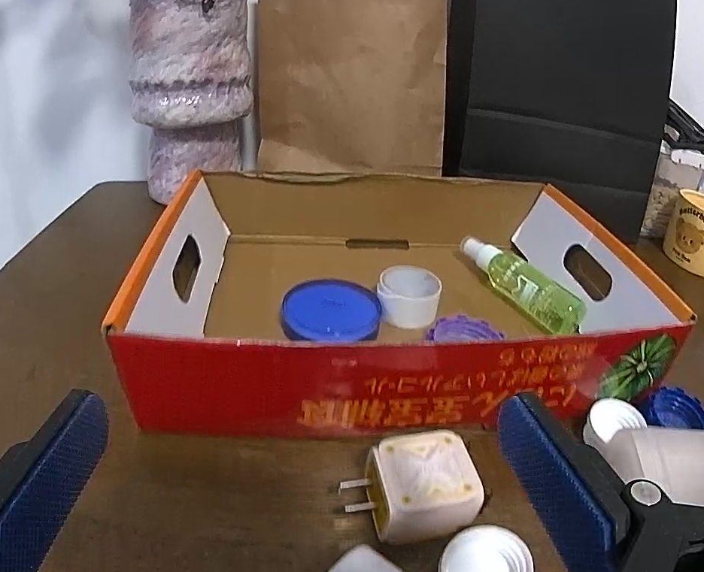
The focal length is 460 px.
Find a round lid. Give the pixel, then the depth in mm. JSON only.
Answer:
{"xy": [332, 311], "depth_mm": 301}

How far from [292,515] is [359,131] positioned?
1.244 ft

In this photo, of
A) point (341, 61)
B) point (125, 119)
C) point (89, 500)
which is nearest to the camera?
point (89, 500)

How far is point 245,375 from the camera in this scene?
7.73 inches

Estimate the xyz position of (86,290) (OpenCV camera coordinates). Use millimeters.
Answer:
(-205, 6, 320)

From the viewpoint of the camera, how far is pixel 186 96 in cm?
38.6

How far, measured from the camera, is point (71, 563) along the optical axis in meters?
0.146

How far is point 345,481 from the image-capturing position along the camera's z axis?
21.0 cm

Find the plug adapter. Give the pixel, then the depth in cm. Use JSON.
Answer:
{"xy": [426, 485], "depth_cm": 17.6}

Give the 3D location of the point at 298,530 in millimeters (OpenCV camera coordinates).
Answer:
(-21, 108, 184)

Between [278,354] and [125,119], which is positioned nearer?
[278,354]

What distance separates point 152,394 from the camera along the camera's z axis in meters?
0.201

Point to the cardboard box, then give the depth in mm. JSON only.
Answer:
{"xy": [403, 382], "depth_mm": 209}

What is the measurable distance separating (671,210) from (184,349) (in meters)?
0.576

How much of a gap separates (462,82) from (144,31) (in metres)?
0.312

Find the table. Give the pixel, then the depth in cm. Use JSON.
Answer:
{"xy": [192, 540], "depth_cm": 17.1}

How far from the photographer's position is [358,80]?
43.9 centimetres

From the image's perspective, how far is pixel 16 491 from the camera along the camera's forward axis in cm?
5.8

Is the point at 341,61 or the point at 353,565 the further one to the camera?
the point at 341,61

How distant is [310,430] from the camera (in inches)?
8.78

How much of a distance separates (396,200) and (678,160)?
0.363m
